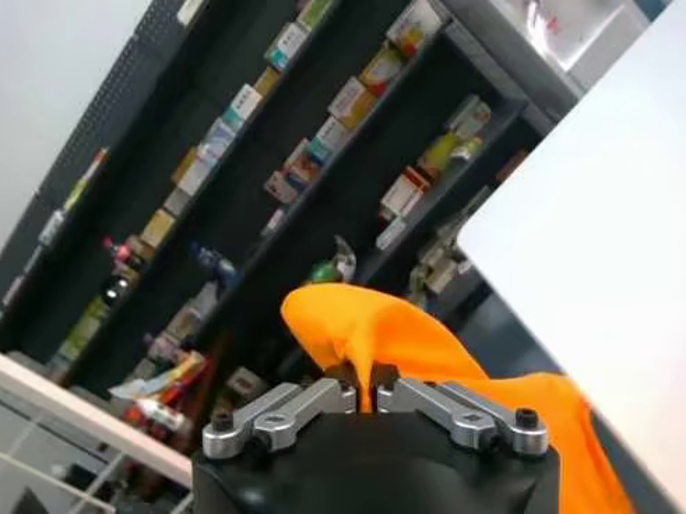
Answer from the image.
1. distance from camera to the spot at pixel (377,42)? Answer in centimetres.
Around 169.0cm.
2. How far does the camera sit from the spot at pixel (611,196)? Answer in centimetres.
Around 44.1cm.
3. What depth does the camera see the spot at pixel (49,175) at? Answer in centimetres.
Around 170.7cm.
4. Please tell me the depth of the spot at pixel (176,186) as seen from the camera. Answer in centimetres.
Around 178.7cm.
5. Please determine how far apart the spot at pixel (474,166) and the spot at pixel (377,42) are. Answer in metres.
Around 0.581m.
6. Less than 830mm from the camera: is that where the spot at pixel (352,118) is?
No.
